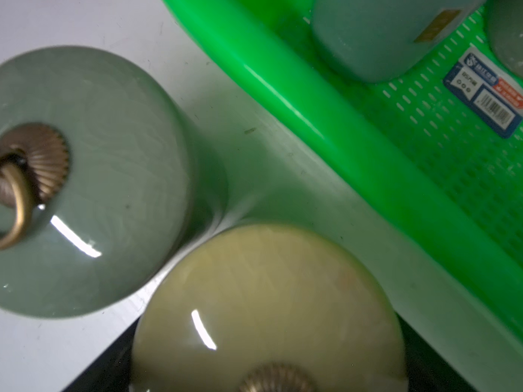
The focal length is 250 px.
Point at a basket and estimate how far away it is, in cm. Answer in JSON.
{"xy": [354, 141], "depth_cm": 6.5}
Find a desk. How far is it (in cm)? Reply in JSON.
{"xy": [3, 14], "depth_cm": 16.7}
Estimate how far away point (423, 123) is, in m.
0.16
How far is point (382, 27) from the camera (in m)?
0.12
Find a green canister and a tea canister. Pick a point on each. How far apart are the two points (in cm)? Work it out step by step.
Green canister: at (62, 180), depth ≈ 6.6 cm
Tea canister: at (269, 305), depth ≈ 6.6 cm
Difference in the image plane ≈ 6.3 cm
Depth difference = 6.6 − 6.6 = 0.0 cm
Distance = √(difference in the image plane² + depth difference²) = √(6.3² + 0.0²) = 6.3 cm
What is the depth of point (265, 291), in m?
0.07
